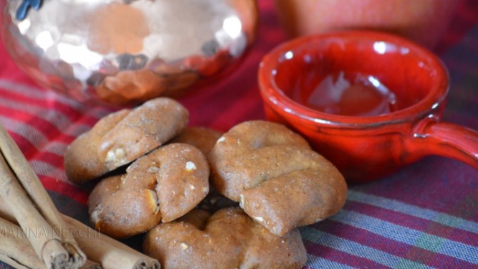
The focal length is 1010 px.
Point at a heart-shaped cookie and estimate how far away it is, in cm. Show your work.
Pixel: (275, 176)
Edge pixels: (215, 145), (340, 208)
Size in the image = sqrt((340 - 215)^2 + (208 - 145)^2) = 140 px
Physical size ≈ 4.6 cm
Distance = focal length * physical size / size in the image = 1010 * 4.6 / 140 = 33.2 cm
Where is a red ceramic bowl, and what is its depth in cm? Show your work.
Pixel: (363, 102)
Edge pixels: (260, 65), (477, 140)
Size in the image = sqrt((477 - 260)^2 + (140 - 65)^2) = 230 px
Physical size ≈ 8.7 cm
Distance = focal length * physical size / size in the image = 1010 * 8.7 / 230 = 38.2 cm
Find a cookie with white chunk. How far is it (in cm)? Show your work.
Pixel: (123, 138)
Edge pixels: (64, 169), (183, 107)
Size in the image = sqrt((183 - 64)^2 + (169 - 107)^2) = 134 px
Physical size ≈ 4.6 cm
Distance = focal length * physical size / size in the image = 1010 * 4.6 / 134 = 34.7 cm
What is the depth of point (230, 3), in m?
0.391
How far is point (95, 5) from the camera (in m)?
0.371
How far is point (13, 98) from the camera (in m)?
0.417
